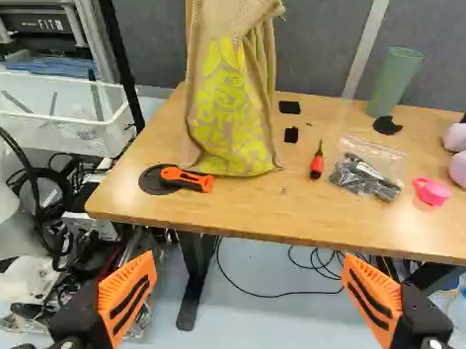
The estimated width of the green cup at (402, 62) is 7.9 centimeters.
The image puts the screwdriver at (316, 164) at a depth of 49.0 centimeters.
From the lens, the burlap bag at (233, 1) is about 25.2 centimeters away.
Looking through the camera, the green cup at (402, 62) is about 59.2 centimeters away.
